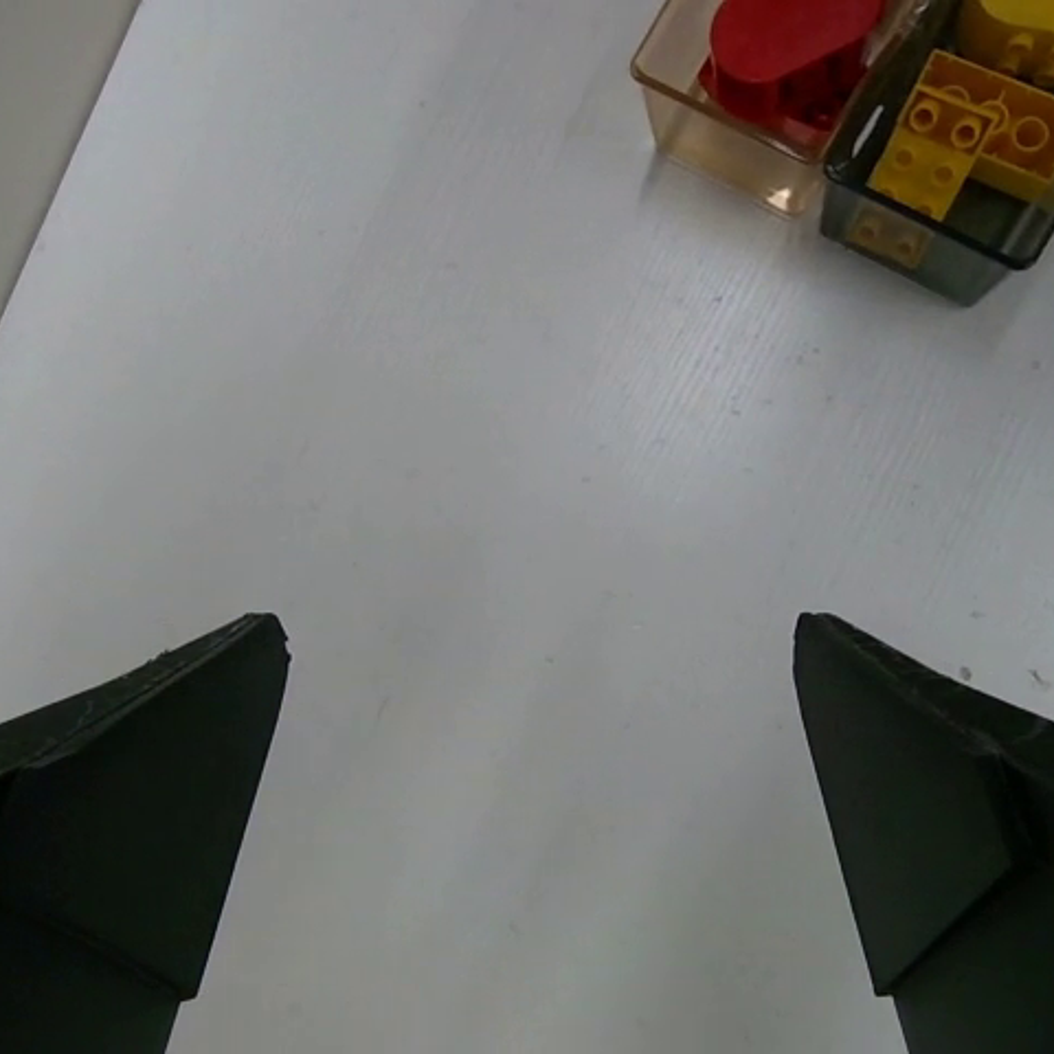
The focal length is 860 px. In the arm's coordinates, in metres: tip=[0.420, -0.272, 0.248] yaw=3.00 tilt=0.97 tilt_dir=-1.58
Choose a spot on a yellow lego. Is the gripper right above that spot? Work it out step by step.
Yellow lego: pixel (943, 130)
Going straight down, the gripper lands at: (657, 611)
Error right in the image ≈ 0.117 m
Error up in the image ≈ 0.187 m
Image right, in the arm's axes = (cos(yaw), sin(yaw)) = (cos(3.00), sin(3.00)) = (-0.990, 0.141)
Image up, in the arm's axes = (-sin(yaw), cos(yaw)) = (-0.141, -0.990)
Move = error right × image right + error up × image up = 0.117 × (-0.990, 0.141) + 0.187 × (-0.141, -0.990) = (-0.142, -0.169) m
Goal = tip + move = (0.420, -0.272) + (-0.142, -0.169) = (0.278, -0.441) m
Distance to move = √((-0.142)² + (-0.169)²) = 0.221 m
Lined up (within 0.02 m)? 0.221 ≥ 0.02, so no
